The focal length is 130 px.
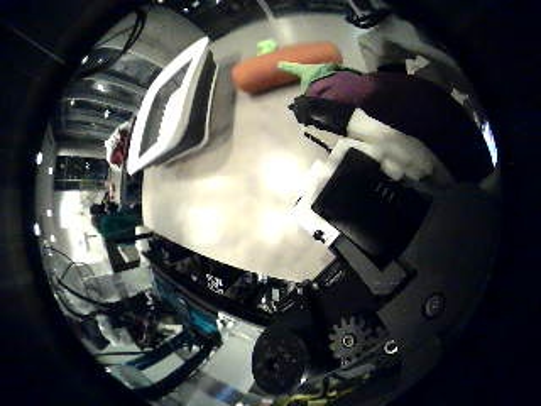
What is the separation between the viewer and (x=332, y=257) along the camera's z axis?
18.8 centimetres

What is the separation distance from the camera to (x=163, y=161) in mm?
292

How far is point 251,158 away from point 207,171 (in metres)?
0.12

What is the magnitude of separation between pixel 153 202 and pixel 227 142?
1.363 ft

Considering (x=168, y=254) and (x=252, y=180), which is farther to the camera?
(x=168, y=254)

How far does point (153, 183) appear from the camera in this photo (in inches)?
15.68

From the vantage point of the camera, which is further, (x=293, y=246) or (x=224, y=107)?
(x=224, y=107)

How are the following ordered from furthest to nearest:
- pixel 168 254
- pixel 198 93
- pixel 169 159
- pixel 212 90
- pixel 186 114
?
1. pixel 168 254
2. pixel 169 159
3. pixel 212 90
4. pixel 198 93
5. pixel 186 114

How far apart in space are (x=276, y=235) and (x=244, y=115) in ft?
0.85

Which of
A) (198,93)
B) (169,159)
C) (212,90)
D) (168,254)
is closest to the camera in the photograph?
(198,93)

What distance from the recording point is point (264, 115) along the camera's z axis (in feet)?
0.75

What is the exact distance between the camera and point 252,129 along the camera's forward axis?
0.24 meters

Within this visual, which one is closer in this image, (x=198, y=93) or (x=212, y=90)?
(x=198, y=93)

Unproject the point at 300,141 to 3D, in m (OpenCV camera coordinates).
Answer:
(0.055, -0.103, 0.206)

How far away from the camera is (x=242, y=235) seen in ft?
0.81

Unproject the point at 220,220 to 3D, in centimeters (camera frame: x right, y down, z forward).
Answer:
(-10.4, 4.5, 26.6)

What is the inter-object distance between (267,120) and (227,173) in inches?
5.32

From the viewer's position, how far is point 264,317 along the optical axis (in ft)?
0.68

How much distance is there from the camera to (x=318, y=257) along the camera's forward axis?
196 mm

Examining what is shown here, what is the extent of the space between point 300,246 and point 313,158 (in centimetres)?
15.0

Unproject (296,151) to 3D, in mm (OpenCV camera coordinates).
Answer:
(49, -84, 209)

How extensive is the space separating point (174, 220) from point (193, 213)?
0.337ft

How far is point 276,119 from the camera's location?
8.68 inches
